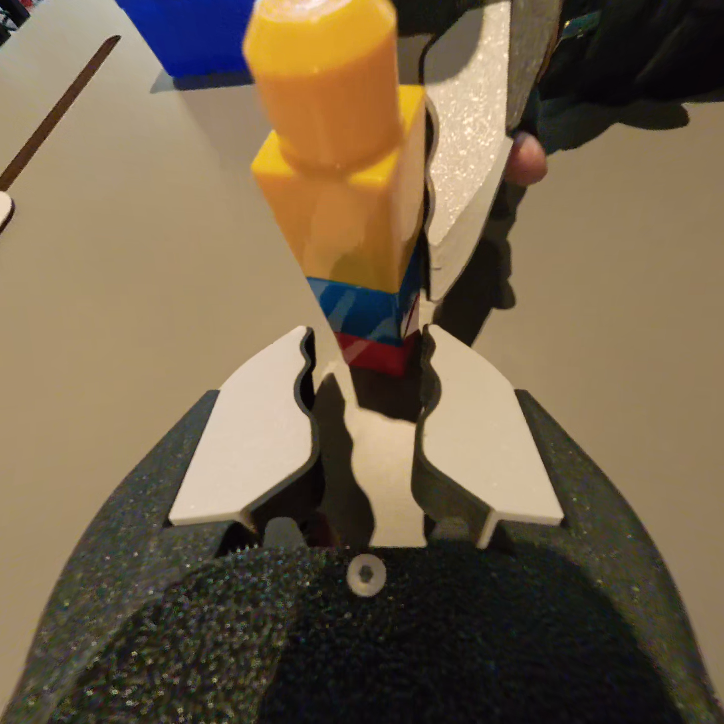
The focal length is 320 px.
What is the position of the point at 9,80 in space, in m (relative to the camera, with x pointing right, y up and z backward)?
(-0.390, 0.314, -0.364)

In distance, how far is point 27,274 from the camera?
0.776 feet

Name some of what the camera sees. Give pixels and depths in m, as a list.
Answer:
- yellow block (339,207): 0.073 m
- grey table (132,264): 0.225 m
- blue block (360,310): 0.113 m
- blue bin (186,24): 0.272 m
- red block (381,354): 0.143 m

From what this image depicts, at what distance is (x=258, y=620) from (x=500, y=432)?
0.063m

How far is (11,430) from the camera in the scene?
0.188m

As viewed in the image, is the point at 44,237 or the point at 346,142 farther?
the point at 44,237

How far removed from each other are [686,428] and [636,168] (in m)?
0.162

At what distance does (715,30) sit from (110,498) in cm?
33.6

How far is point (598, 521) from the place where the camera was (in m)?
0.061

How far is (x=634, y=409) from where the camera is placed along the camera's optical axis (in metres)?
0.143

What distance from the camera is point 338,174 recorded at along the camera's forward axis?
0.067 m

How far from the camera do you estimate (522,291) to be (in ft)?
0.569

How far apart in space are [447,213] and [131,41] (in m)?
0.489

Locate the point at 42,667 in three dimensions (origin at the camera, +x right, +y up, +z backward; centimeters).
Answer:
(-4.3, -4.1, -4.5)

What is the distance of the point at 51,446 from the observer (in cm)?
18.1

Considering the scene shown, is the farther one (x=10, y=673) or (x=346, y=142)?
(x=10, y=673)

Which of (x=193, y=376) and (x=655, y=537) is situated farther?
(x=193, y=376)

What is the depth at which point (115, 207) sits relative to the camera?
9.92 inches
